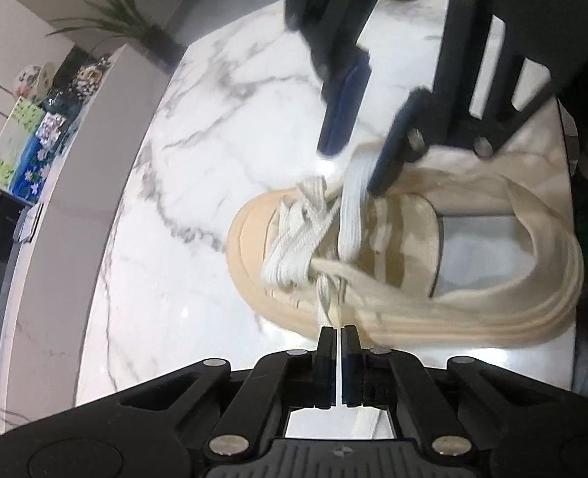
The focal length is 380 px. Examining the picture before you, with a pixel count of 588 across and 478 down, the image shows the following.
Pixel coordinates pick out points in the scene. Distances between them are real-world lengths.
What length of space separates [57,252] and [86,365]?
0.960 meters

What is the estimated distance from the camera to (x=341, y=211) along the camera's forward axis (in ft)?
0.608

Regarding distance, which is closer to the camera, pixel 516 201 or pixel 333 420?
pixel 516 201

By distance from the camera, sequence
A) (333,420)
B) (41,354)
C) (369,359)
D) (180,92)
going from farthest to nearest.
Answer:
(41,354)
(180,92)
(333,420)
(369,359)

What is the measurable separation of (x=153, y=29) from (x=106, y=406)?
1915mm

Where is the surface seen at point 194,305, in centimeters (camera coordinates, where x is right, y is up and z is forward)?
(-10.0, -6.5, 36.4)

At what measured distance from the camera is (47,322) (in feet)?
3.817

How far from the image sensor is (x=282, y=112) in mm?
391

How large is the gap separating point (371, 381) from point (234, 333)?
0.230 meters

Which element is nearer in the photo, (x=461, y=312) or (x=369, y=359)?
(x=369, y=359)

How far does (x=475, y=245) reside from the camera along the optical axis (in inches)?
8.54

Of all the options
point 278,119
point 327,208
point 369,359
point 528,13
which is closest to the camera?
point 528,13

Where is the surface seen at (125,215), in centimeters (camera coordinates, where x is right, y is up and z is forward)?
(-24.9, 3.5, 51.9)

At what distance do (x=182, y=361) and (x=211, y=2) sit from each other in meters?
2.064

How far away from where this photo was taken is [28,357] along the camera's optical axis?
1.080m

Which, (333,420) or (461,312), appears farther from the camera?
(333,420)

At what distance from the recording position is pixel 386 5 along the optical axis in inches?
14.54

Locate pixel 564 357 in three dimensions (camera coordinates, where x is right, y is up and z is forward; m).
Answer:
(0.156, -0.070, 0.172)

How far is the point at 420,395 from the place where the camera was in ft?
0.261

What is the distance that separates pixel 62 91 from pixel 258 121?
1.422m

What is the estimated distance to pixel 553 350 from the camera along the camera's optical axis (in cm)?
17.7

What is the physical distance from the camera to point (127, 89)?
1427 mm

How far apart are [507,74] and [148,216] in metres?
0.461
